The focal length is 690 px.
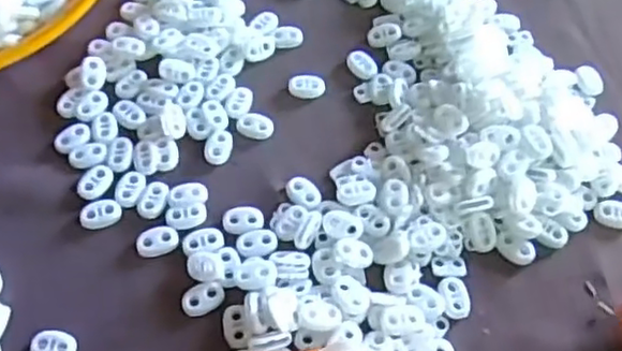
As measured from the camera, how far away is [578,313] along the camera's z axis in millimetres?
372

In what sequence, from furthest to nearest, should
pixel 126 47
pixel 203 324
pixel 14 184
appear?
pixel 126 47, pixel 14 184, pixel 203 324

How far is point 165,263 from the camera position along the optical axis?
37.4cm

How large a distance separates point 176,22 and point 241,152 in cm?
10.8

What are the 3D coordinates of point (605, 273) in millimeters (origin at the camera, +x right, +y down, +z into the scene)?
(163, 54, 385)

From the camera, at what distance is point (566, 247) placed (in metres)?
0.392

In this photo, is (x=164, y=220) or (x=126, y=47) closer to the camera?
(x=164, y=220)

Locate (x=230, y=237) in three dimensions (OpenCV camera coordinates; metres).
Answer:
(-0.045, 0.034, 0.382)

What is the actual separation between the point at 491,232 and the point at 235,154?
155 mm

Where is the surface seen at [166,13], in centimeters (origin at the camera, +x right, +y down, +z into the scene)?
(-9.7, -10.8, 45.9)

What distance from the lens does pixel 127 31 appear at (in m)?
0.451

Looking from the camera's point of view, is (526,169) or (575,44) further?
(575,44)

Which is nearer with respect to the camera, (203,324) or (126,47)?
(203,324)

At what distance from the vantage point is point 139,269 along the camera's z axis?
1.221 feet

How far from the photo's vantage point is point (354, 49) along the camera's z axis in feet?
1.503

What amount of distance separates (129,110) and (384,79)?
16.1cm

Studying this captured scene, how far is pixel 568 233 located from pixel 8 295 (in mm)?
307

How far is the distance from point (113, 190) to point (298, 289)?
123mm

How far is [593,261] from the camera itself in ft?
1.277

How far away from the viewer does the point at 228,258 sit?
37.4cm

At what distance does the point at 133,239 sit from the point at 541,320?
0.225 meters

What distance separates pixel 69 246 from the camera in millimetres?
378

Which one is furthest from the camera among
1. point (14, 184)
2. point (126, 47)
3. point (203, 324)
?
point (126, 47)
